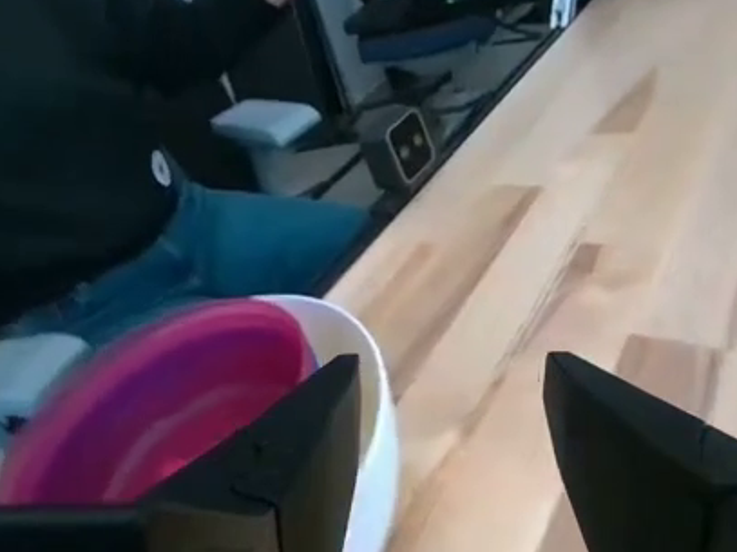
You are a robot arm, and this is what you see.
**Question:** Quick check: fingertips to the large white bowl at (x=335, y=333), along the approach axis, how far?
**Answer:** approximately 5 inches

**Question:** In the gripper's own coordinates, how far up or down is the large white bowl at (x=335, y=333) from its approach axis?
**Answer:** down by 2 inches

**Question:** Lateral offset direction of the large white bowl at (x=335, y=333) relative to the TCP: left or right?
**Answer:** left

